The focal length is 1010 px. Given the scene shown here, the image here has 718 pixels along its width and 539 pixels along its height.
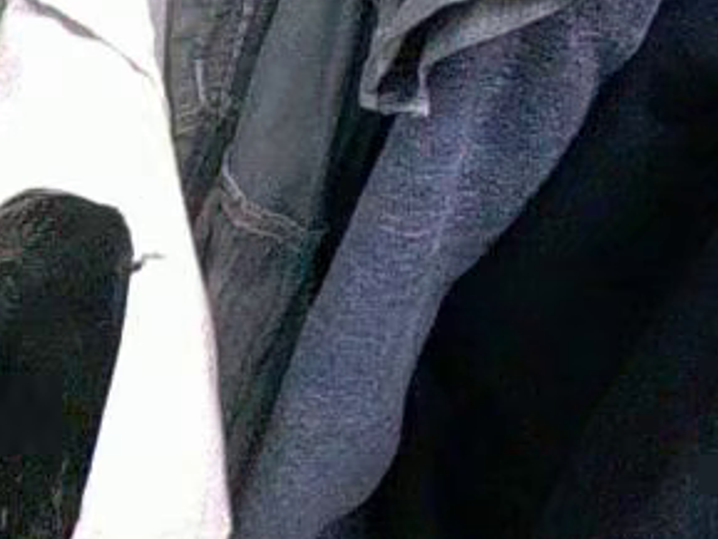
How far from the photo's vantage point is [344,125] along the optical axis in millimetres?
316

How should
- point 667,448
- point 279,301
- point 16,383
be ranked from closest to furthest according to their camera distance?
point 16,383 < point 667,448 < point 279,301

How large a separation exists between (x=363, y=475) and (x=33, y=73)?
0.186 metres

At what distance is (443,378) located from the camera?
12.85 inches

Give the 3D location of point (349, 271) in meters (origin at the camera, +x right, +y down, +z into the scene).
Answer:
(-0.003, 0.000, 0.282)

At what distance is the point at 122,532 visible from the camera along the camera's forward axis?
28.3 cm

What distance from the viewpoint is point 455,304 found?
310 mm

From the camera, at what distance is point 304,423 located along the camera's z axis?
12.74 inches

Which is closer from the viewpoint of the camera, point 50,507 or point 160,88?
point 50,507

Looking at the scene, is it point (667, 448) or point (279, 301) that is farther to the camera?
point (279, 301)

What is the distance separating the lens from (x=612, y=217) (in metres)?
0.254

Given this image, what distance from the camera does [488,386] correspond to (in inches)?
12.12

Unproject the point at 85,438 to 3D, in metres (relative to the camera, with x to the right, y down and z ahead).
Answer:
(-0.025, 0.015, 0.094)

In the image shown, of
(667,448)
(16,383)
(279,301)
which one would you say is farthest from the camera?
(279,301)

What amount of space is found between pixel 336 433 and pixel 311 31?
0.128 meters

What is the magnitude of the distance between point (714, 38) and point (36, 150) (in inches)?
6.16

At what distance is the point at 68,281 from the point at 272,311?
284 mm

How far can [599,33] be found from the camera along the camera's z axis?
0.706 ft

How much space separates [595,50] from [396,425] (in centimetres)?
15.8

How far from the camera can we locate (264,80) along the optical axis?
0.331m

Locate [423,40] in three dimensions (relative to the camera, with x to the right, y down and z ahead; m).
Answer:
(0.014, -0.048, 0.207)

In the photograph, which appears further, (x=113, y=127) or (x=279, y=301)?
(x=279, y=301)
